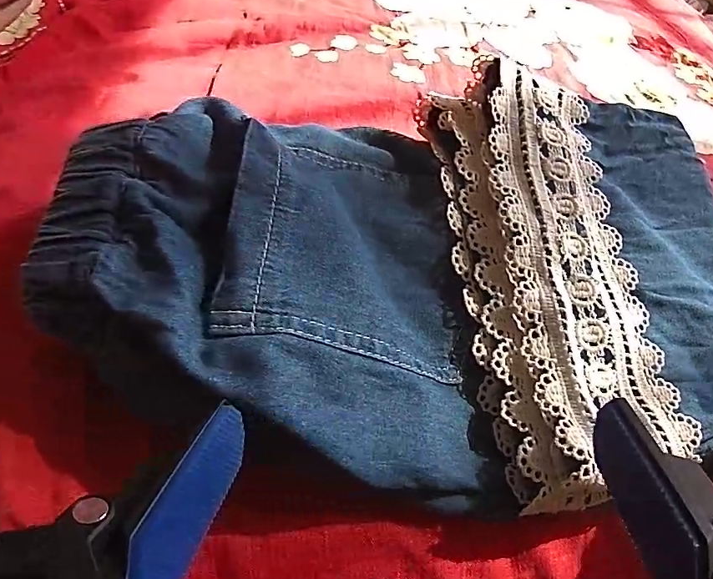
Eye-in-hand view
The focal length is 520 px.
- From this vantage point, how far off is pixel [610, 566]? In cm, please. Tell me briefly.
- The depth is 17.2 cm.
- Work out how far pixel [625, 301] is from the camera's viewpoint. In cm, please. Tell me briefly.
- Roughly 19.8 cm.
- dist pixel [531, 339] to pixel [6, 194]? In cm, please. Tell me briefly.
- About 26.0 cm, straight-line.
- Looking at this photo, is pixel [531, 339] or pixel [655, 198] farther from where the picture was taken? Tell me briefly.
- Looks like pixel [655, 198].
